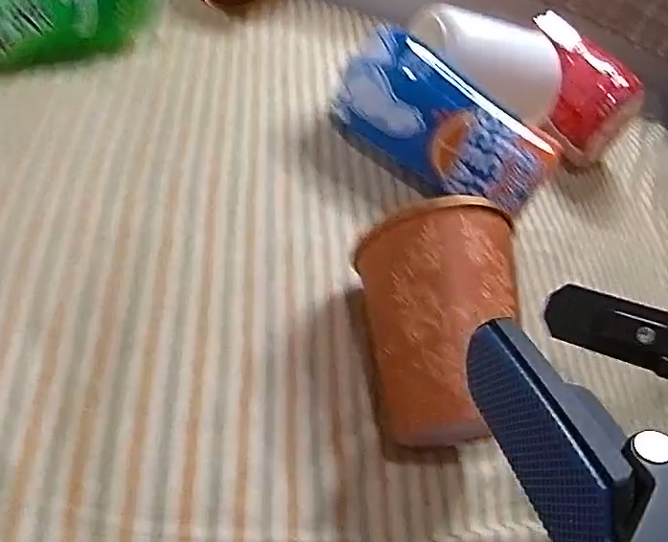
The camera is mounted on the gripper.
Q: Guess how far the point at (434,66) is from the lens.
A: The point at (434,66) sits about 302 mm away.
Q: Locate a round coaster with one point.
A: I can't find the round coaster in this picture.
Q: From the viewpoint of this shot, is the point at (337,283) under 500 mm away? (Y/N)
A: Y
